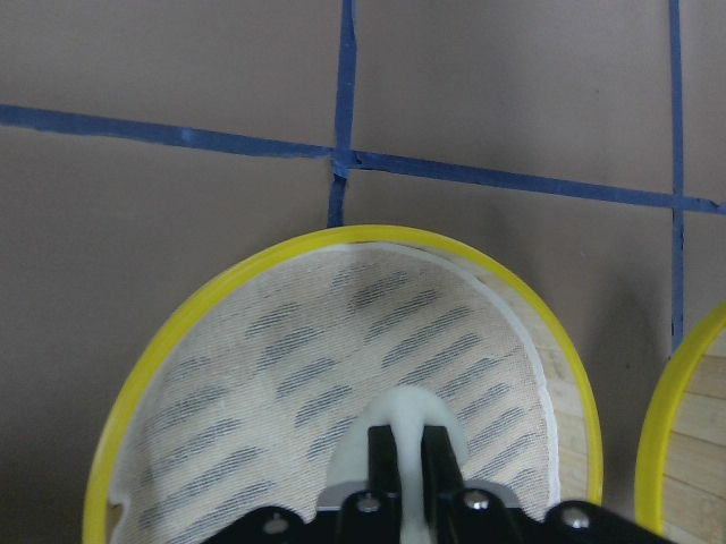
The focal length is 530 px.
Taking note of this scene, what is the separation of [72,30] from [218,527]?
238 millimetres

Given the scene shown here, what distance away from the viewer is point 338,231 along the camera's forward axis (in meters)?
0.23

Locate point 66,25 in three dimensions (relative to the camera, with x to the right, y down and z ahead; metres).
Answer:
(-0.140, -0.116, 0.244)

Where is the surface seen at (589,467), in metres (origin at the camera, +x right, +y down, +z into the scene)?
(0.113, 0.098, 0.265)

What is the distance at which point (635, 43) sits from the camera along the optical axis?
1.168 feet

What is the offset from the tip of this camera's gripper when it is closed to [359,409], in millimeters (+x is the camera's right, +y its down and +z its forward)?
(-16, 9, 99)

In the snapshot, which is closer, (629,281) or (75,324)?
(75,324)

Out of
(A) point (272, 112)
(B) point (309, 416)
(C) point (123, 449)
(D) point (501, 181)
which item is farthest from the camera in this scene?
(D) point (501, 181)

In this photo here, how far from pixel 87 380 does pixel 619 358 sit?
0.992 ft

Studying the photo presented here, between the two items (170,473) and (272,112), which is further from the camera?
(272,112)

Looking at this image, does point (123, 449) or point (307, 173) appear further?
point (307, 173)

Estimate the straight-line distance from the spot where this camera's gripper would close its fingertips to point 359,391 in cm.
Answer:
10.1

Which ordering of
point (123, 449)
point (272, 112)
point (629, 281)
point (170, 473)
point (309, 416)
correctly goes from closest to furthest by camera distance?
point (123, 449)
point (170, 473)
point (309, 416)
point (272, 112)
point (629, 281)

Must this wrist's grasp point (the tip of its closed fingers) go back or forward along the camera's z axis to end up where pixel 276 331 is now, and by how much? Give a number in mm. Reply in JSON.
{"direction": "forward", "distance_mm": 86}

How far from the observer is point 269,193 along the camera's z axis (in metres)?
0.27

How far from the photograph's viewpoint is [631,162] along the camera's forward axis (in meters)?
0.35

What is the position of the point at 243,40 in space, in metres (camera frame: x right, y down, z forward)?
(-0.063, -0.120, 0.270)

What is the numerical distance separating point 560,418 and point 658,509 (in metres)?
0.06

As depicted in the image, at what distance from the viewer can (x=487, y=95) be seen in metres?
0.32

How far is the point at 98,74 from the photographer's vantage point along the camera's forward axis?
247 millimetres

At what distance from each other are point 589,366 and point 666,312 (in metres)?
0.07

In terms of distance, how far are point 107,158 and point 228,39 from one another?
0.281ft

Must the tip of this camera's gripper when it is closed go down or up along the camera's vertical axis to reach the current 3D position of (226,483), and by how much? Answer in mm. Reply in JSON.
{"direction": "down", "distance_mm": 36}

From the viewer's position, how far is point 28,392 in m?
0.23

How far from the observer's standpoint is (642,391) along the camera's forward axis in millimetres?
338

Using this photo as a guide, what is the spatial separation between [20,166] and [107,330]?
0.08 meters

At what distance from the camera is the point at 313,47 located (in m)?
0.28
